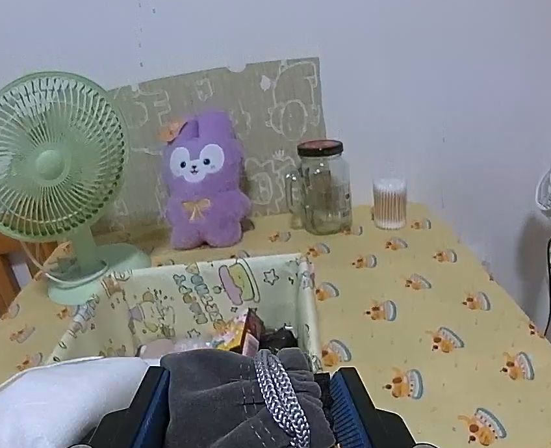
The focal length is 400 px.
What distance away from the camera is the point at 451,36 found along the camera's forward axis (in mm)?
638

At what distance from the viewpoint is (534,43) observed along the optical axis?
636mm

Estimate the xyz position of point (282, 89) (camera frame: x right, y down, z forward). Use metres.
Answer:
(0.015, -0.235, 0.671)

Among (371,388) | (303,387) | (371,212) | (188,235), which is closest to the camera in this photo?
(303,387)

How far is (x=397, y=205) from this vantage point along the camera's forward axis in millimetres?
623

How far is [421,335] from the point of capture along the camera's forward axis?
381mm

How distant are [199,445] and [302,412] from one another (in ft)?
0.095

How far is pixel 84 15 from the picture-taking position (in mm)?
592

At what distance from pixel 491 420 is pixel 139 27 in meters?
0.737

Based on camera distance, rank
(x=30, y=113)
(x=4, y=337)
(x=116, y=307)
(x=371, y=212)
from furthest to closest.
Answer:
(x=371, y=212) > (x=4, y=337) > (x=30, y=113) > (x=116, y=307)

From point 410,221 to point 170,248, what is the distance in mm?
407

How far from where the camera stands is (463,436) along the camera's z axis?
0.255 metres

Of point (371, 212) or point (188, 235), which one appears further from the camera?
point (371, 212)

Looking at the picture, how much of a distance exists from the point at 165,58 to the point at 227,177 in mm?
245

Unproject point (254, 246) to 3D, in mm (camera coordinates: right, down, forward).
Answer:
(-33, 35, 630)

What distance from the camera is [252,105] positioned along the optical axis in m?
0.678

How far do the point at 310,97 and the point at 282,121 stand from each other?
65 mm

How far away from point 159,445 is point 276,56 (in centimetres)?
65.9

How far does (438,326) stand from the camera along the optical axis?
39.0cm

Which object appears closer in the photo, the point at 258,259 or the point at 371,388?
the point at 371,388

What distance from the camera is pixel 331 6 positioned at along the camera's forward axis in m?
0.619

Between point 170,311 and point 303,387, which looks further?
point 170,311

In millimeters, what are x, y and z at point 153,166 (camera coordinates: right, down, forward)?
(-221, -108, 707)
